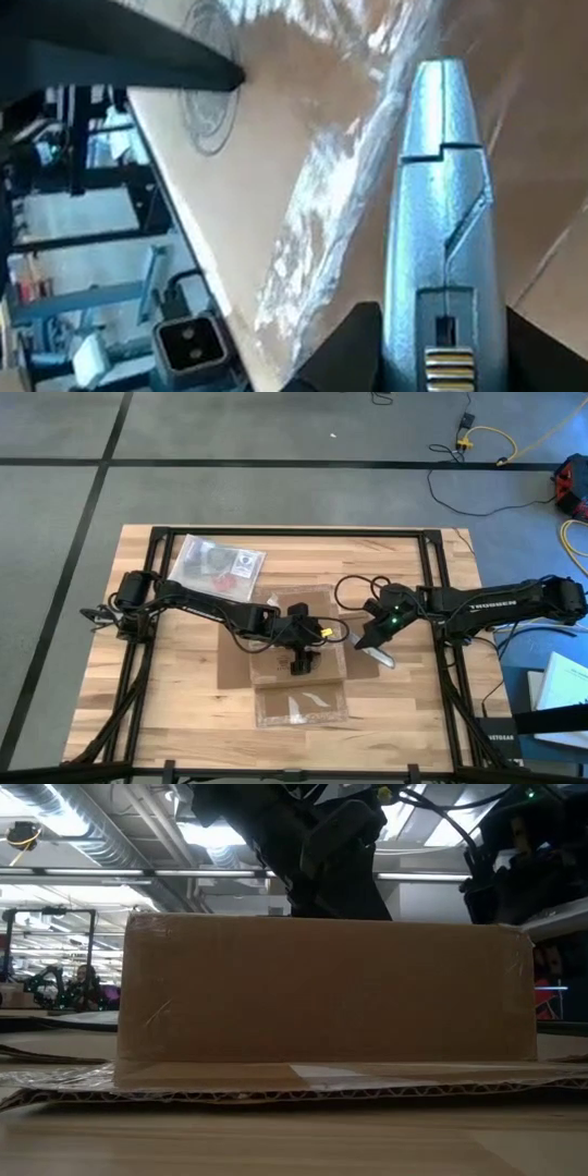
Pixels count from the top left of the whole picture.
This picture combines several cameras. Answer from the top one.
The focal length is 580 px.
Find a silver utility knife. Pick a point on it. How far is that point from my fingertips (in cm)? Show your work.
Where the fingertips would meet: at (437, 330), depth ≈ 10.9 cm
Silver utility knife: at (434, 234), depth ≈ 8.0 cm
Forward = object depth − fingertip depth = 8.0 − 10.9 = -2.9 cm
Right of the fingertips ≈ -0.3 cm
Down from the fingertips ≈ -1.8 cm
Total distance = √(forward² + right² + down²) = √((-2.9)² + (-0.3)² + (-1.8)²) = 3.4 cm
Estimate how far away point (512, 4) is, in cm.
11.6
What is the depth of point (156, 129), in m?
0.244
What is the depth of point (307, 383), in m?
0.072
